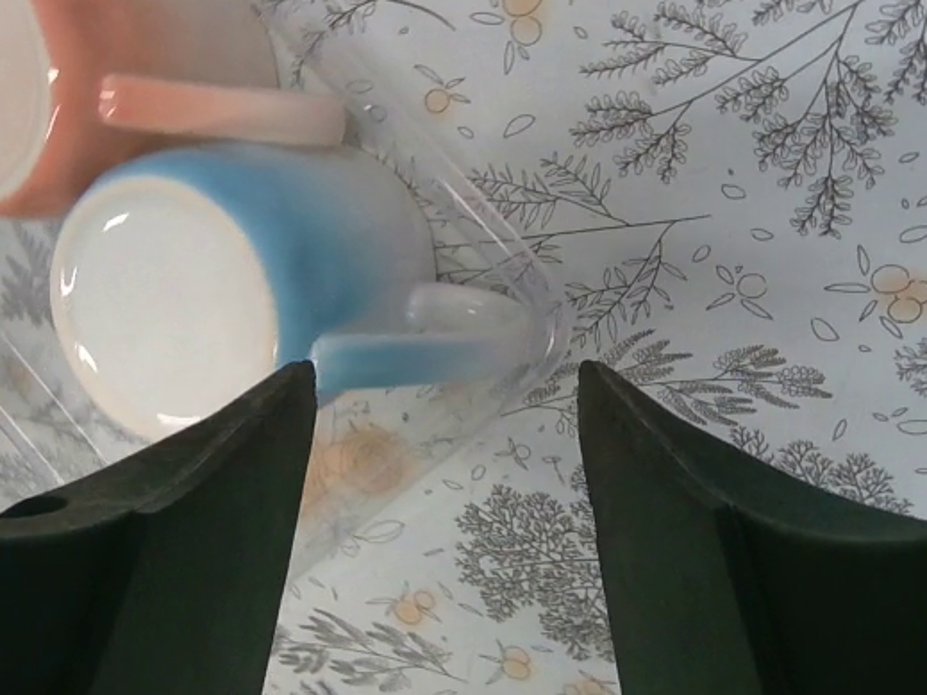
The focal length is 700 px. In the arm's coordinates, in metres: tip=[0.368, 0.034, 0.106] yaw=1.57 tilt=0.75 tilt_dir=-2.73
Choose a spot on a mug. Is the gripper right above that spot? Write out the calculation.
Mug: at (222, 263)
Going straight down, the gripper lands at: (531, 302)
Gap right in the picture ≈ -0.057 m
Gap up in the picture ≈ 0.020 m
Picture right, in the arm's axes = (cos(yaw), sin(yaw)) = (cos(1.57), sin(1.57)) = (0.001, 1.000)
Picture up, in the arm's axes = (-sin(yaw), cos(yaw)) = (-1.000, 0.001)
Move = gap right × picture right + gap up × picture up = -0.057 × (0.001, 1.000) + 0.020 × (-1.000, 0.001) = (-0.020, -0.057) m
New position = tip + move = (0.368, 0.034) + (-0.020, -0.057) = (0.348, -0.023) m
Length of the move = √((-0.020)² + (-0.057)²) = 0.060 m
Lined up (within 0.02 m)? 0.060 ≥ 0.02, so no
